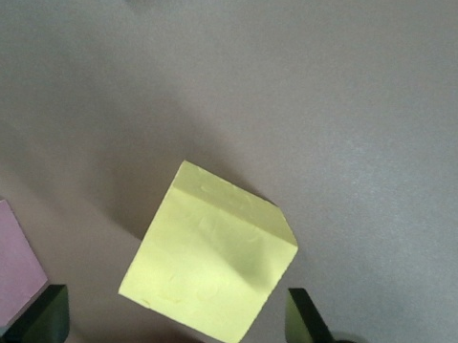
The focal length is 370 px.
Right now, the yellow block at pixel column 207, row 263 is 23 mm from the gripper tips.
